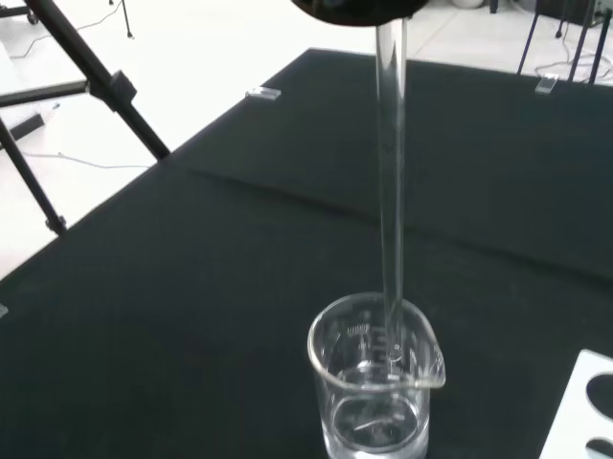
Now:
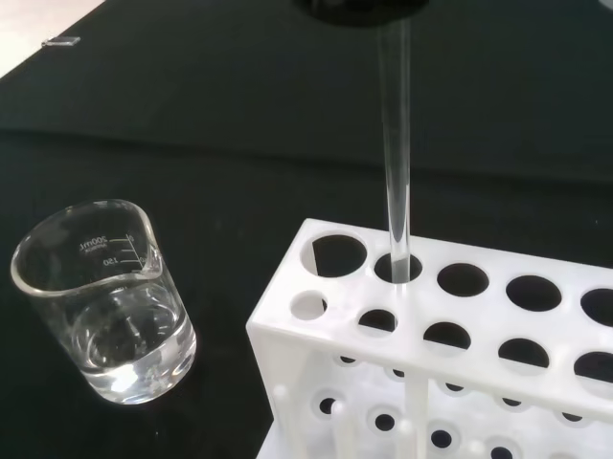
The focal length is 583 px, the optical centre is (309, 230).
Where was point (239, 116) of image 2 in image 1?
[443, 195]
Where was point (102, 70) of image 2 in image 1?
[304, 128]
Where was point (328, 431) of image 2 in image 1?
out of view
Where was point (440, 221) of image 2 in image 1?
out of view
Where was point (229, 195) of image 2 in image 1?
[440, 279]
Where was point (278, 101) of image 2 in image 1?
[481, 186]
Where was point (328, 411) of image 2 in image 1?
out of view
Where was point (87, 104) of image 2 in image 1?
[294, 162]
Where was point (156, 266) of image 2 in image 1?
[439, 373]
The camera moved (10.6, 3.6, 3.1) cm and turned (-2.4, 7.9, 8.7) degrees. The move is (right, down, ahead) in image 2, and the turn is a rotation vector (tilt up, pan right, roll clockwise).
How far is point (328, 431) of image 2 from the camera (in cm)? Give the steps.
In image 1: out of view, so can't triangulate
Depth ≈ 29.9 cm
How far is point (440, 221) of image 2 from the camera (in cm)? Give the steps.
In image 1: out of view, so can't triangulate
Depth ≈ 40.7 cm
